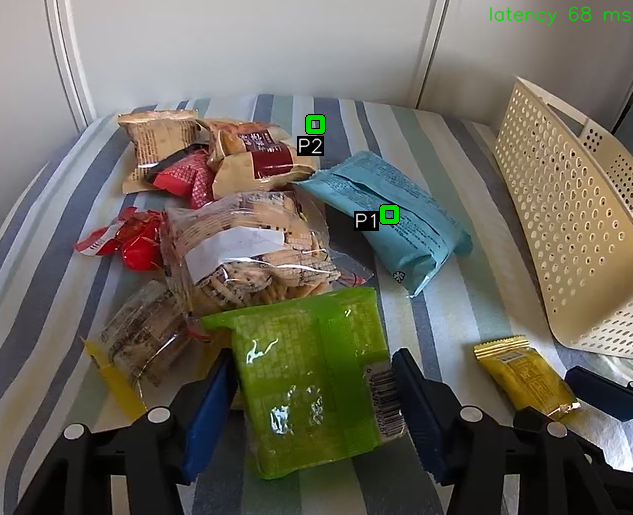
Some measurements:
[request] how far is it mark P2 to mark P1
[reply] Around 6.5 inches.
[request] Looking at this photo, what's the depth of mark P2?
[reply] It's 11.6 inches away.
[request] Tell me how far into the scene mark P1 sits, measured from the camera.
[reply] Roughly 7.1 inches.
